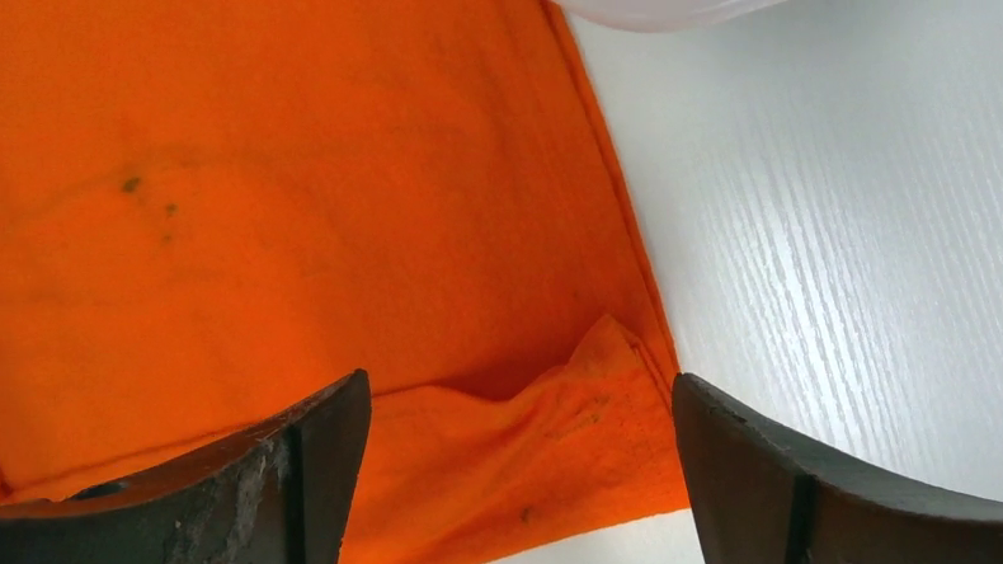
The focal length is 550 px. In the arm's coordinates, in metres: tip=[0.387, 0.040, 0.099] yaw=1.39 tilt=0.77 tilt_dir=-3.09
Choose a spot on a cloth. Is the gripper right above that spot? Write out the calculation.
Cloth: pixel (311, 197)
Where the gripper would land: (568, 332)
Gap right in the picture ≈ -0.115 m
Gap up in the picture ≈ 0.056 m
Picture right, in the arm's axes = (cos(yaw), sin(yaw)) = (cos(1.39), sin(1.39)) = (0.180, 0.984)
Picture up, in the arm's axes = (-sin(yaw), cos(yaw)) = (-0.984, 0.180)
Move = gap right × picture right + gap up × picture up = -0.115 × (0.180, 0.984) + 0.056 × (-0.984, 0.180) = (-0.076, -0.103) m
New position = tip + move = (0.387, 0.040) + (-0.076, -0.103) = (0.311, -0.063) m
Length of the move = √((-0.076)² + (-0.103)²) = 0.128 m
Lined up (within 0.02 m)? 0.128 ≥ 0.02, so no
